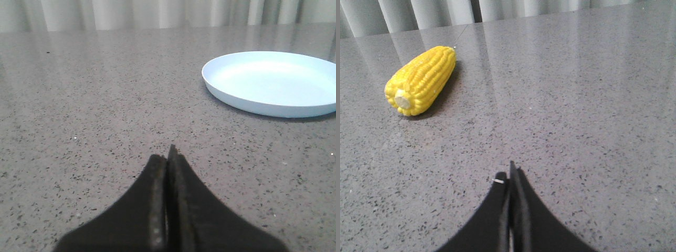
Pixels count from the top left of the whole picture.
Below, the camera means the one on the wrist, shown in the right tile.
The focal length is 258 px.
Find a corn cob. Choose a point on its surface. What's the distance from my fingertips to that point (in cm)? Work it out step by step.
Where the fingertips would meet: at (512, 191), depth ≈ 11.7 cm
Corn cob: at (421, 79), depth ≈ 28.6 cm
Ahead = object depth - fingertip depth = 28.6 - 11.7 = 16.9 cm
Right of the fingertips ≈ -9.7 cm
Down from the fingertips ≈ -7.6 cm
Distance = sqrt(ahead^2 + right^2 + down^2) = sqrt(16.9^2 + (-9.7)^2 + (-7.6)^2) = 20.9 cm
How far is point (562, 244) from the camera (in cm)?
6.2
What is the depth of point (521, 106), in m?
0.288
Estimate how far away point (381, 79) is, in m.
0.418
